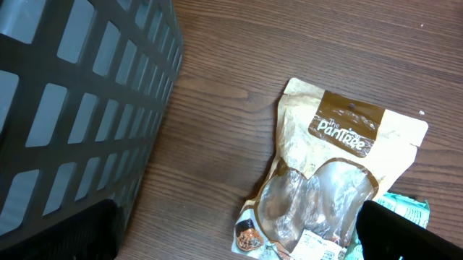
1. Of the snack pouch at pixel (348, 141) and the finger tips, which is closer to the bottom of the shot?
The finger tips.
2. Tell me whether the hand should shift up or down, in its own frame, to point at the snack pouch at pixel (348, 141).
down
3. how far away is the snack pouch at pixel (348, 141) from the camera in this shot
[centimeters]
25.9
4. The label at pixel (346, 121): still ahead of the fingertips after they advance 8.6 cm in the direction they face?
Yes.
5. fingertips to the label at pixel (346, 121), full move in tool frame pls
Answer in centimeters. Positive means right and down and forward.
(12.8, 3.4, 16.9)
